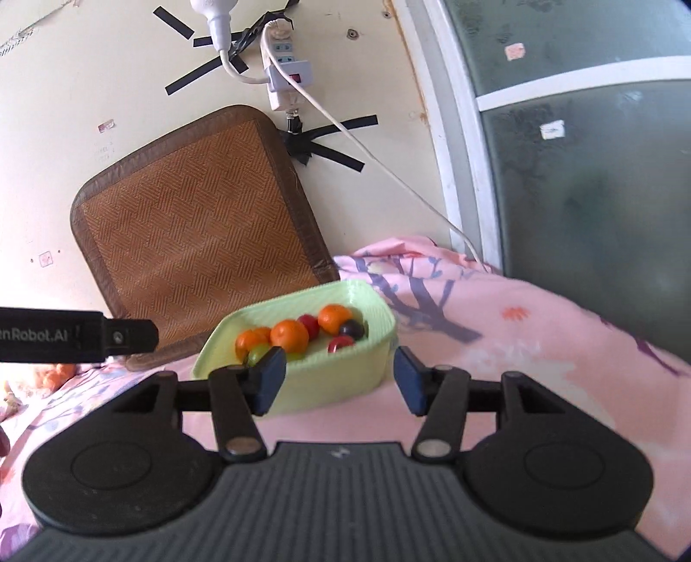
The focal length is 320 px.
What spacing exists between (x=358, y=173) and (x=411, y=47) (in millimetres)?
269

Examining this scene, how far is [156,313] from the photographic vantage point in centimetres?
46.0

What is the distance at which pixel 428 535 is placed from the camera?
0.114 feet

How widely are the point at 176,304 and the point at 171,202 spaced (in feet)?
0.524

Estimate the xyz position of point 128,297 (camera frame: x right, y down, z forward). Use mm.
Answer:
(-340, 33, 446)

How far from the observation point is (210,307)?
18.77 inches

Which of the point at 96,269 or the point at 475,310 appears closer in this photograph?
the point at 475,310

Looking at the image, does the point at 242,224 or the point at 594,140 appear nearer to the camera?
the point at 594,140

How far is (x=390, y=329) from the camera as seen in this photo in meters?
0.226

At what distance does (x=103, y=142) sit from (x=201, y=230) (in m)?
0.238

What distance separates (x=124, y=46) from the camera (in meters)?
0.351

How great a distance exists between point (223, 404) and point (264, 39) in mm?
494

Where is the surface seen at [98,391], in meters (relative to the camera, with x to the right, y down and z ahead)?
(-0.334, 0.160, 0.338)

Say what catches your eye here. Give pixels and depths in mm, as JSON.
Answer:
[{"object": "basket", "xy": [340, 376], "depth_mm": 227}]

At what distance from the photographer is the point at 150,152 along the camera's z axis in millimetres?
408

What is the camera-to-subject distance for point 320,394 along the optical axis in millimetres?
233

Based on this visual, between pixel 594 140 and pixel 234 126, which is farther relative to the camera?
pixel 234 126

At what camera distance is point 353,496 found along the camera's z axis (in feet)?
0.144
